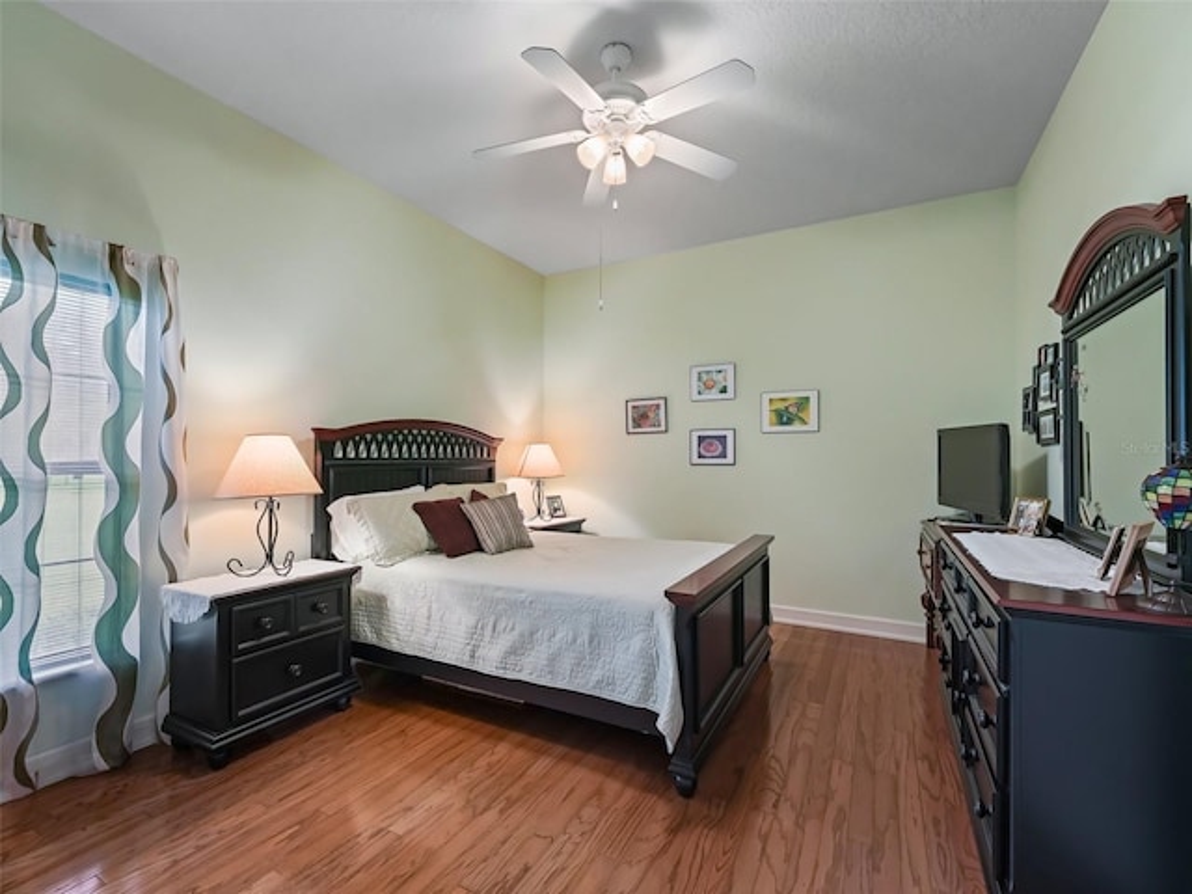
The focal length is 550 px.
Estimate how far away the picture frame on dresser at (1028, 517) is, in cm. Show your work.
Opposite edges: (1009, 518), (1047, 518)
Actual span: about 16.4 cm
Apparent span = 1047 - 1009 = 38 px
Distance = focal length * actual span / apparent span = 550 * 16.4 / 38 = 237.4 cm
